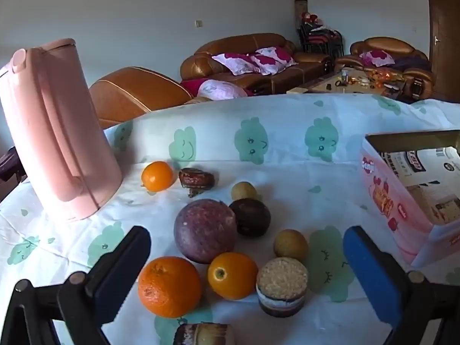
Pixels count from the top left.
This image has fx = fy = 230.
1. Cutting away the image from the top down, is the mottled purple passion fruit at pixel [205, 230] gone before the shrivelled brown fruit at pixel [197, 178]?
no
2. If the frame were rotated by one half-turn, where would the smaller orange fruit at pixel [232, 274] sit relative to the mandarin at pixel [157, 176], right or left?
left
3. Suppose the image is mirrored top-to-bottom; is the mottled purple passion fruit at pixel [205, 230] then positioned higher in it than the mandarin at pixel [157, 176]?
yes
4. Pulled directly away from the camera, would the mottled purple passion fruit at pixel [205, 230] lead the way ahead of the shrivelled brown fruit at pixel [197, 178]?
no
